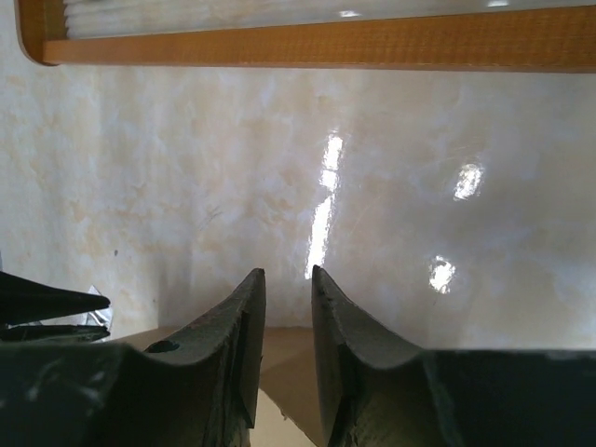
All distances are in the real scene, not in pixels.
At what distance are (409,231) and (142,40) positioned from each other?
233mm

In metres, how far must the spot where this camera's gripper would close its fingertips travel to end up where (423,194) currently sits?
0.087

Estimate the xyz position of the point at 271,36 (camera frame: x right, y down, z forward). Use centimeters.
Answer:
(-1.4, -10.3, 19.6)

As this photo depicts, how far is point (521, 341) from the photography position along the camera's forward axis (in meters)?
0.172

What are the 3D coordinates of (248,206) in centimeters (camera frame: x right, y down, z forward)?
(-3.6, -1.5, 26.4)

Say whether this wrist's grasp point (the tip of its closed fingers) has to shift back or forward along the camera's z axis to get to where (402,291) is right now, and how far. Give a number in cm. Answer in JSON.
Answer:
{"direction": "forward", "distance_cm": 5.5}

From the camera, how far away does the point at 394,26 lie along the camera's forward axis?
0.516 feet

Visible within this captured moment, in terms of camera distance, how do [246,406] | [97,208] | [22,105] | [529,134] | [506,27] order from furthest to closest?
[22,105] → [97,208] → [529,134] → [506,27] → [246,406]

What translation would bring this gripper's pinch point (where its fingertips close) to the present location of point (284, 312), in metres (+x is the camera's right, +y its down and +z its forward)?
(-0.006, 0.041, 0.112)

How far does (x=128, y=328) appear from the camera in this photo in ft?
1.350

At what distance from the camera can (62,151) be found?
435 millimetres

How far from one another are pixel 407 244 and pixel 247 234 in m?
0.121

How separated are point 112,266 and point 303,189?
0.935 feet

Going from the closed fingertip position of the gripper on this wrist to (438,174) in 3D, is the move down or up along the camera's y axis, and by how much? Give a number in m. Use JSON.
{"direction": "up", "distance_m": 0.046}

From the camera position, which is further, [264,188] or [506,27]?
[264,188]

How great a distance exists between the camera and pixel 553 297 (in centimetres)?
16.1

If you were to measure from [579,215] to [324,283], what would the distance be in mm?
114

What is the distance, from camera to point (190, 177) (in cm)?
29.8

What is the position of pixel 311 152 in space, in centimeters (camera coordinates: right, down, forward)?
(0.8, -4.5, 22.4)

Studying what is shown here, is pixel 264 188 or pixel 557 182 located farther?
pixel 264 188

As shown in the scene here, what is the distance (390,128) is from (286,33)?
0.074m

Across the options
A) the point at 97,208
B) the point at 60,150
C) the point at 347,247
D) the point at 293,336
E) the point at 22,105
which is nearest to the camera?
the point at 347,247

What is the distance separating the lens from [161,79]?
29.8 cm

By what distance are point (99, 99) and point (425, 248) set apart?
1.136ft

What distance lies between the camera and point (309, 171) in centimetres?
22.7

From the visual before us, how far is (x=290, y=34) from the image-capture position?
0.189 metres

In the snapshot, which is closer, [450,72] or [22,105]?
[450,72]
